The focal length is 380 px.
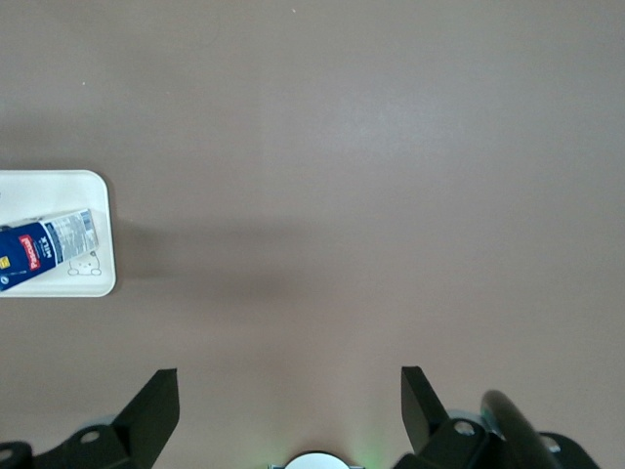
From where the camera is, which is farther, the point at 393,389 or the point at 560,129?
the point at 393,389

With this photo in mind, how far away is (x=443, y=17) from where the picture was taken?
582 mm

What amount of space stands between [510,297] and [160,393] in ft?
2.185

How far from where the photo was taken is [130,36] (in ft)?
1.959

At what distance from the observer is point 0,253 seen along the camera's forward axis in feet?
1.476

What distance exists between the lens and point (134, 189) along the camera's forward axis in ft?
2.105

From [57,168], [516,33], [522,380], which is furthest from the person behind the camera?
[522,380]

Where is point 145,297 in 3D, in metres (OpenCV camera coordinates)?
(-0.306, 0.111, 0.677)

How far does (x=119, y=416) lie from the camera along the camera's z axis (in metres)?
0.116

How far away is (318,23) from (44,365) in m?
0.783

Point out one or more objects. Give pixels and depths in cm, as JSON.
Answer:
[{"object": "tray", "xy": [58, 195], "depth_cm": 64.1}]

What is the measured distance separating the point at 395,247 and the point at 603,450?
56.7 cm

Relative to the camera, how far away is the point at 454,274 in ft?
2.155

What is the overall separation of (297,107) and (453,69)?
0.838ft

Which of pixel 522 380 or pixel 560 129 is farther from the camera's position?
pixel 522 380

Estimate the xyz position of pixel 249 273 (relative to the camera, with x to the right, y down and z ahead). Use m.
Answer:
(-0.115, 0.065, 0.665)

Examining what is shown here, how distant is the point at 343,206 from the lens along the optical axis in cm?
64.0

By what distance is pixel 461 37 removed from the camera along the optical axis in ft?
1.926
